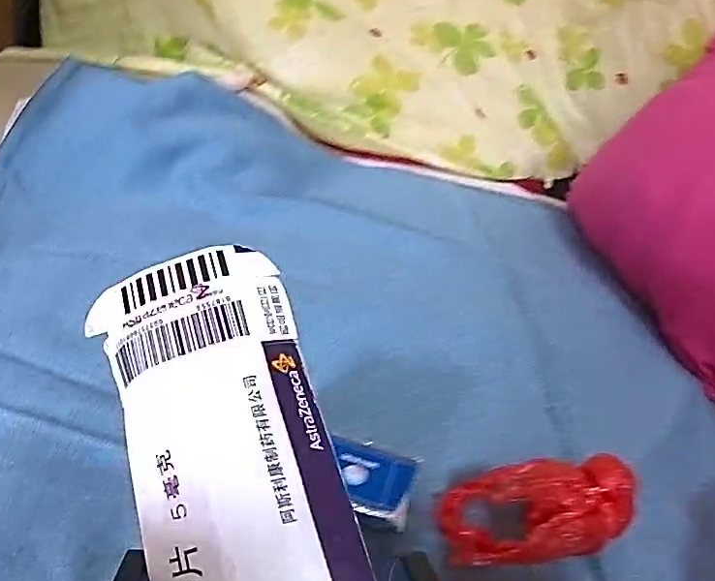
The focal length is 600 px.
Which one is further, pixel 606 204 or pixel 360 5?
pixel 360 5

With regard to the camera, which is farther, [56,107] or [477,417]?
[56,107]

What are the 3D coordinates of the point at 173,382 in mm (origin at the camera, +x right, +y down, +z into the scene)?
(-39, 19, 120)

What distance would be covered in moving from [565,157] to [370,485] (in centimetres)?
82.3

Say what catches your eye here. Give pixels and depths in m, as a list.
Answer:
- knotted red plastic bag (539, 510): 0.308 m
- small blue packet (378, 479): 0.296 m

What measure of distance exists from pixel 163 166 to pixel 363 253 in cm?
23.0

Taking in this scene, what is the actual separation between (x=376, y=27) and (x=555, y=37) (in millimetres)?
313

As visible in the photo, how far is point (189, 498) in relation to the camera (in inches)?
4.18

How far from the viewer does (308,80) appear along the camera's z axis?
2.764ft

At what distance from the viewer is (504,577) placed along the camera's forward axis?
31.9cm

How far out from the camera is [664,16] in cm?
76.2

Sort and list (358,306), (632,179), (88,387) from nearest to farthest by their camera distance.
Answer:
(88,387) < (358,306) < (632,179)

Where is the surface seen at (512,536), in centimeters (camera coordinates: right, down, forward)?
(9.8, 14.4, 33.0)

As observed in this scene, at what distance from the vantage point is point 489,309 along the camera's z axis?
0.54 m

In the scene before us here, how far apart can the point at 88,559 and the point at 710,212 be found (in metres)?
0.63

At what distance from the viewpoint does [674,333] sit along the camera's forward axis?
22.51 inches

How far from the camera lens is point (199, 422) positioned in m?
0.12

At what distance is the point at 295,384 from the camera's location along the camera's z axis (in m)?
0.12
